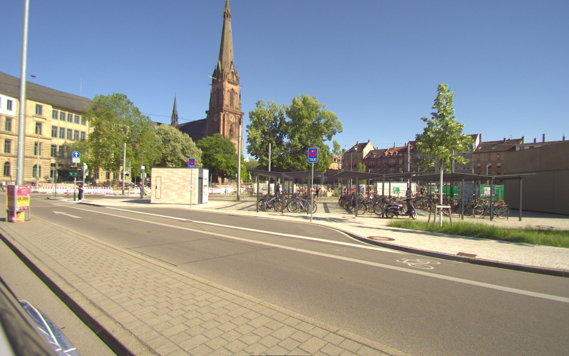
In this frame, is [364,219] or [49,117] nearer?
[364,219]

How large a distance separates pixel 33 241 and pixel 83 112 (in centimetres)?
6930

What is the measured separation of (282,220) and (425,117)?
7.48 meters

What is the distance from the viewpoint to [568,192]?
737 inches

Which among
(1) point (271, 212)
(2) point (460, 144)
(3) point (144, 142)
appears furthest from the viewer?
(3) point (144, 142)

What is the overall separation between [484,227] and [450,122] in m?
4.00

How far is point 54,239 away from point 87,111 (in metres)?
69.6

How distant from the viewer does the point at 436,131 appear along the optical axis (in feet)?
38.9

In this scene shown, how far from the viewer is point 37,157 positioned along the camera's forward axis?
2598 inches

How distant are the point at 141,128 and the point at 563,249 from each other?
6695cm

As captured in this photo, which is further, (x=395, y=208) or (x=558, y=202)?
(x=558, y=202)

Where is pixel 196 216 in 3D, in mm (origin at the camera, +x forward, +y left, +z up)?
(15076, 4240, -1938)

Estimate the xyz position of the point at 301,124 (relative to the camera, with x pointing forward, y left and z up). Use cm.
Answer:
(6086, -447, 1054)

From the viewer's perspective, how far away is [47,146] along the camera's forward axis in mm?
67641

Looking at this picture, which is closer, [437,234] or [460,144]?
[437,234]

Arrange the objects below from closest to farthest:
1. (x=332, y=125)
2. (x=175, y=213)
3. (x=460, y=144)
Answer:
(x=460, y=144)
(x=175, y=213)
(x=332, y=125)

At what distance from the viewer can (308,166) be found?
5843 cm

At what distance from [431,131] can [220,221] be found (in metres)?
9.43

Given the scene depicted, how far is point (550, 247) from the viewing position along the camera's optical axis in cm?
794

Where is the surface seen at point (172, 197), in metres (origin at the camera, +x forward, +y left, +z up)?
(23.03, 8.39, -1.58)

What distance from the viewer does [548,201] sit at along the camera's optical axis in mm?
20202

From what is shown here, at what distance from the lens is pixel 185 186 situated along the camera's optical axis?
902 inches

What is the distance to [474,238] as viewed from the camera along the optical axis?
957 cm
